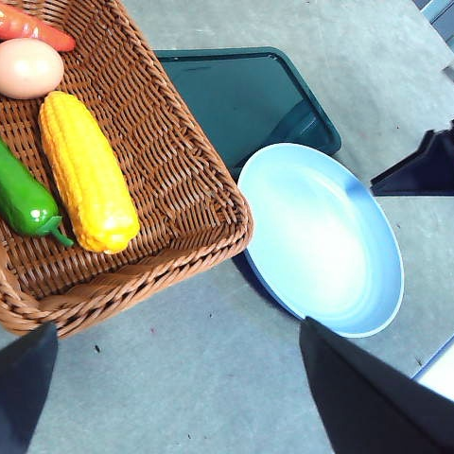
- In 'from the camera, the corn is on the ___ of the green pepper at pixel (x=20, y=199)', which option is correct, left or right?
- Right.
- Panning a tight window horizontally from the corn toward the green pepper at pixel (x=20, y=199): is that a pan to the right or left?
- Left.
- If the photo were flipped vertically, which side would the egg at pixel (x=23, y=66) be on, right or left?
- Left.
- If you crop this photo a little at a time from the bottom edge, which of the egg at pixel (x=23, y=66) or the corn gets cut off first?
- The corn.
